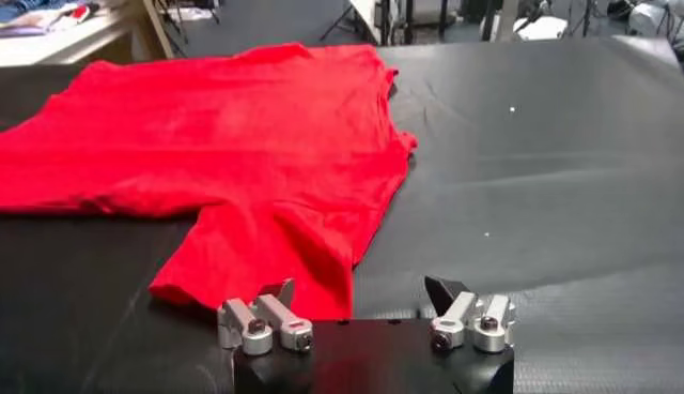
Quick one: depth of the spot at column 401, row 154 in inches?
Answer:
14
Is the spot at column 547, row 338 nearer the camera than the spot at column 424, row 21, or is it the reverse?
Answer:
spot at column 547, row 338
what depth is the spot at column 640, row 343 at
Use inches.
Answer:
8
